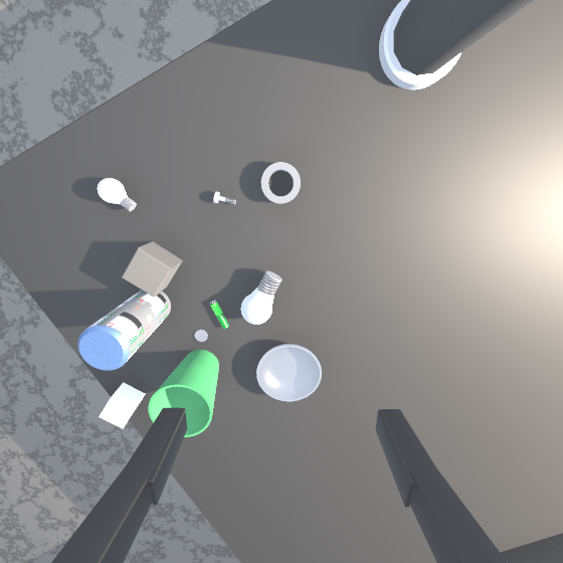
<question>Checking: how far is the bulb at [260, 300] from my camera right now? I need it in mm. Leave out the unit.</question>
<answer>397</answer>
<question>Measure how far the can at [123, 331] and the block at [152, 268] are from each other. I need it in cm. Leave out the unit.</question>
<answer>9.1</answer>
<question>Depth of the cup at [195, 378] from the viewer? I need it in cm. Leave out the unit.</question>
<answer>38.1</answer>
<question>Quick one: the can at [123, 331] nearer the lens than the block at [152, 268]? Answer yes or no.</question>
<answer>yes</answer>
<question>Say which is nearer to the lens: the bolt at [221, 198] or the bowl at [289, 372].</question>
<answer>bolt</answer>
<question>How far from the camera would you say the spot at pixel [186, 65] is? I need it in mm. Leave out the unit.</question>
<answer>351</answer>
